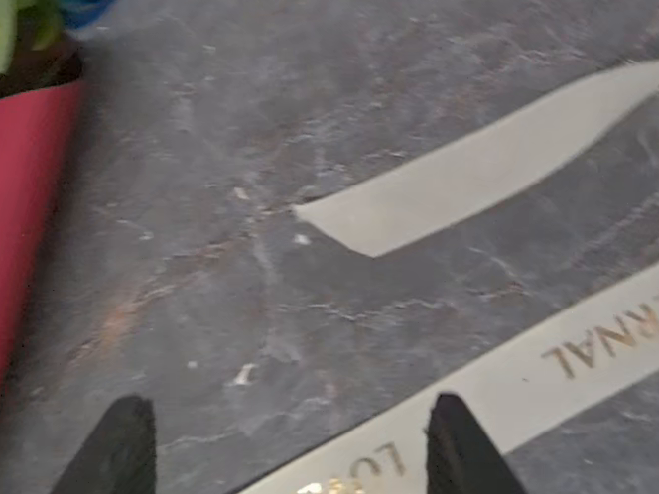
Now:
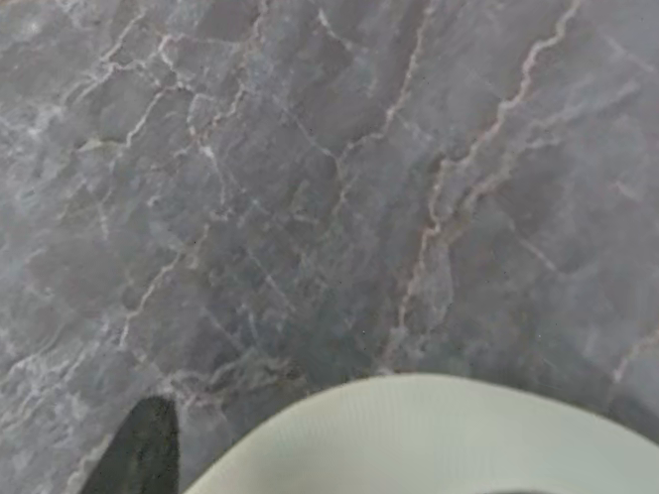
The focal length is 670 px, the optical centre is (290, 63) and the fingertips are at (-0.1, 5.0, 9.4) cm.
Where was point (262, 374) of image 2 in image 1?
[571, 55]
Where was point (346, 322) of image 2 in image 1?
[615, 40]
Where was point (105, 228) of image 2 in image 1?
out of view
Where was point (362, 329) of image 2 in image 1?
[623, 44]
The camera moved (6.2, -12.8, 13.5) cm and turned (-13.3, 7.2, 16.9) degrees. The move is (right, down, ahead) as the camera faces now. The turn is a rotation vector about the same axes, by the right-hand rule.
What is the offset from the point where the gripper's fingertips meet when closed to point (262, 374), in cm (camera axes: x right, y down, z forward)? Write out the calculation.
Match in image 1: (571, 55)
Lens distortion: small
With the camera's turn undone = (571, 55) rotated by (13.3, -7.2, -16.9) degrees = (450, -168)
Parallax in y = -168 - 374 = -542 px
Pixels from centre = -168 - 63 = -231 px
Depth = (focal length * move down - pixels from centre * move ahead) / parallax = (670 * (-12.8) - (-231) * 13.5) / (-542) = (-8576 - (-3118.5)) / (-542) = -5457.5 / (-542) = 10.1 cm
Right of the camera ≈ -0.4 cm
Down from the camera ≈ 4.4 cm
From the fingertips = (right, down, depth) - fingertips = (-0.4, 4.4, 10.1) - (-0.1, 5.0, 9.4) = (-0.3, -0.6, 0.7) cm
Would closing now pinch that exact spot? maybe
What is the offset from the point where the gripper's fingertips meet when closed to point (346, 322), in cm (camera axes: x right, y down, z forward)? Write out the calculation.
Match in image 1: (615, 40)
Lens distortion: small
With the camera's turn undone = (615, 40) rotated by (13.3, -7.2, -16.9) degrees = (488, -196)
Parallax in y = -196 - 322 = -518 px
Pixels from centre = -196 - 63 = -259 px
Depth = (focal length * move down - pixels from centre * move ahead) / parallax = (670 * (-12.8) - (-259) * 13.5) / (-518) = (-8576 - (-3496.5)) / (-518) = -5079.5 / (-518) = 9.8 cm
Right of the camera ≈ 0.8 cm
Down from the camera ≈ 3.6 cm
From the fingertips = (right, down, depth) - fingertips = (0.8, 3.6, 9.8) - (-0.1, 5.0, 9.4) = (0.9, -1.4, 0.4) cm
Would closing now pinch that exact spot? maybe
